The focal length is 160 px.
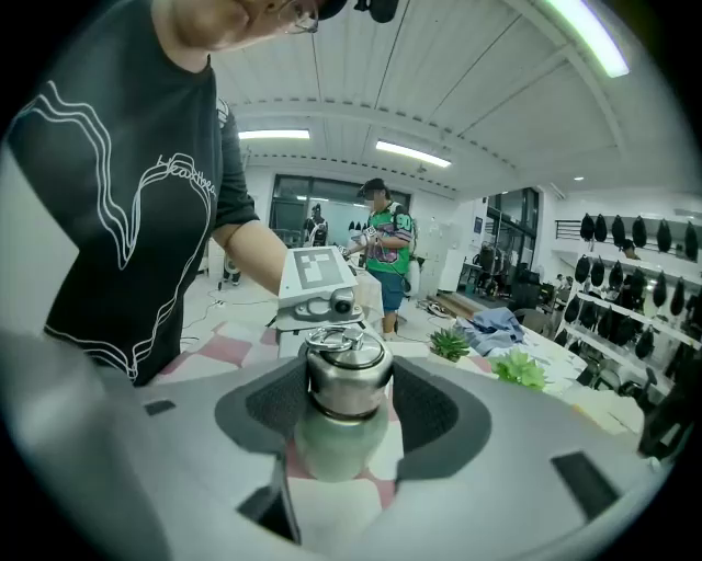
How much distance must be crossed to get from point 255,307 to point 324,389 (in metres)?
2.536

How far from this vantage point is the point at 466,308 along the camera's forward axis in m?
2.696

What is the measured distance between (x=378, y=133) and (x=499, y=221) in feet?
14.917

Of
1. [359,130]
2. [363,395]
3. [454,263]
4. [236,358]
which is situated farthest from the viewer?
[454,263]

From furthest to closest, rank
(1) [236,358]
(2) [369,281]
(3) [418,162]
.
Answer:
(3) [418,162] → (2) [369,281] → (1) [236,358]

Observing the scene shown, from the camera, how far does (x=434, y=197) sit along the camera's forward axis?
12.072 feet

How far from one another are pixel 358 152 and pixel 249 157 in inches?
104.51

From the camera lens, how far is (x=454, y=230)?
145.75 inches

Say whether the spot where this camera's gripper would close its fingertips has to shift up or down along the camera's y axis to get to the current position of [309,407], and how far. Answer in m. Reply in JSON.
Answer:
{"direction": "down", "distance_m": 0.041}

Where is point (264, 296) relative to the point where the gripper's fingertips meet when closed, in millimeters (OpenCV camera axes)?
(-1414, 263, 2474)

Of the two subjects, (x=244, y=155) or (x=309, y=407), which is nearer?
(x=309, y=407)

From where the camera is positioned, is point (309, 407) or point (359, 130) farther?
point (359, 130)

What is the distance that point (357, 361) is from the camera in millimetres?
97

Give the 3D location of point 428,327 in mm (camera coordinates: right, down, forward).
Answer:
(1158, 733, 2253)

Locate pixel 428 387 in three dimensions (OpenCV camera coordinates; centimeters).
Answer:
(4.1, 5.7, 7.2)

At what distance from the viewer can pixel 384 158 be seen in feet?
9.438

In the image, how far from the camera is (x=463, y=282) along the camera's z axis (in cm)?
403.1

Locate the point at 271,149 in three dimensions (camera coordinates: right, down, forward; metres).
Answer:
(-1.695, -2.777, 2.851)

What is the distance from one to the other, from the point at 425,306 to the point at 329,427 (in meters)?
3.286

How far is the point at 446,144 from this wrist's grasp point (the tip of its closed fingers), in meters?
2.855

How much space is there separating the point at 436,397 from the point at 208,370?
280 mm

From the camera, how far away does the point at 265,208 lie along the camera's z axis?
358.5 cm

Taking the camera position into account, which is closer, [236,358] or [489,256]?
[236,358]

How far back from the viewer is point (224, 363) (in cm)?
20.1

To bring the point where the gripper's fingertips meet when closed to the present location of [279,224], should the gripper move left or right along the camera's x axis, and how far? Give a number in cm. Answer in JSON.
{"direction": "left", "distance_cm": 180.8}

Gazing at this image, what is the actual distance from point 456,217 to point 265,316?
4801 millimetres

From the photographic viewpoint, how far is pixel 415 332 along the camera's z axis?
209.2cm
